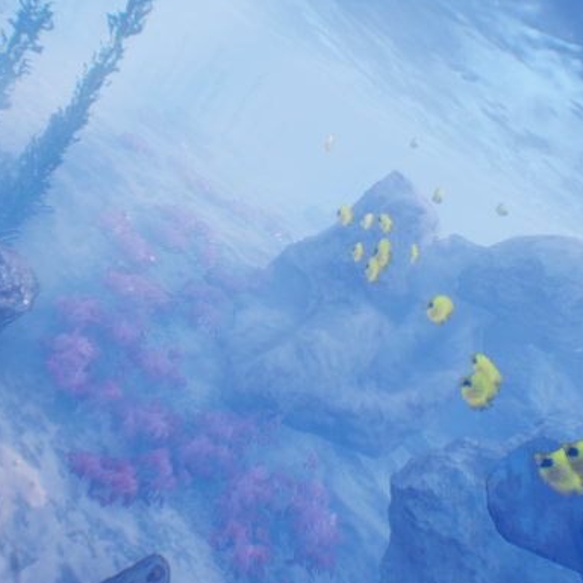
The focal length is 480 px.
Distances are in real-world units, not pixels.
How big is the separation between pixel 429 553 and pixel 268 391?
6.08 meters

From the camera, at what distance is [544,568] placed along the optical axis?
10501mm

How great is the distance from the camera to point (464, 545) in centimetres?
1036

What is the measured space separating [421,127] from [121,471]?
1650 inches

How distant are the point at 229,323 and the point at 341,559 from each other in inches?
309

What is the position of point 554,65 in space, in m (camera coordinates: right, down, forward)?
(8.85, -7.59, 15.13)

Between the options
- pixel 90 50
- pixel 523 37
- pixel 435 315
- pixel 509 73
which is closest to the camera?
pixel 435 315

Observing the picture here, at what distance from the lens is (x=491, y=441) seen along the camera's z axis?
488 inches

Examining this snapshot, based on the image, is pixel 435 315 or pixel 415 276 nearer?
pixel 435 315

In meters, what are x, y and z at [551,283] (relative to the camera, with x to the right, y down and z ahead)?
(8.13, -0.31, 14.94)

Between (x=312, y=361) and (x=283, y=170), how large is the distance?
173ft

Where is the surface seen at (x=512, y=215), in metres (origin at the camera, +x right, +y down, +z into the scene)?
(28.74, -10.07, 61.23)

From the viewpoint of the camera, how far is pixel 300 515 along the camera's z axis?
1297 centimetres

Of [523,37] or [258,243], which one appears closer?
[523,37]

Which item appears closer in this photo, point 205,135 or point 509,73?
point 509,73

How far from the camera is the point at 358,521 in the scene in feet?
44.9

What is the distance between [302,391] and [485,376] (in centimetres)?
821

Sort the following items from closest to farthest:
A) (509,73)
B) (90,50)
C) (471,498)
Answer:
1. (471,498)
2. (509,73)
3. (90,50)

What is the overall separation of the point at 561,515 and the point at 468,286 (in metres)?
8.74

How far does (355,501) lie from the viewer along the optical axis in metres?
14.2

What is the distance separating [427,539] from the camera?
10.4m

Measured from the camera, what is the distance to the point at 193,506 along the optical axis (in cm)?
1210

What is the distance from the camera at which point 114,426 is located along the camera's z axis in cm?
1252
